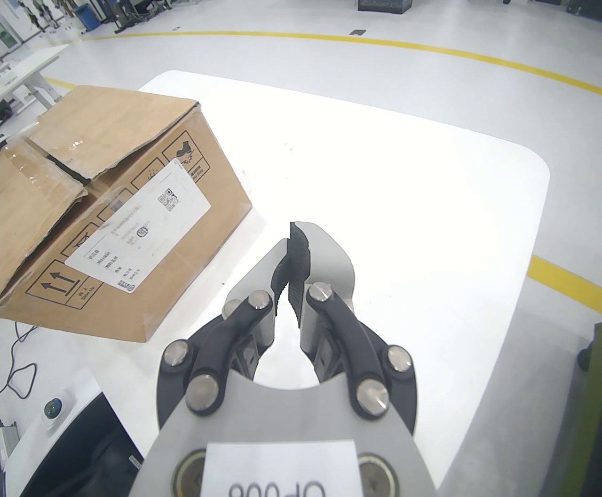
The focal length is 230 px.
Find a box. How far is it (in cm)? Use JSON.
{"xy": [122, 194], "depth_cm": 21.0}
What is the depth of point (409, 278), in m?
0.258
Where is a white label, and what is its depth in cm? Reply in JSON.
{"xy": [312, 468], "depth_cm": 4.5}
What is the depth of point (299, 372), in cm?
23.7
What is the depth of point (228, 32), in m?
2.406
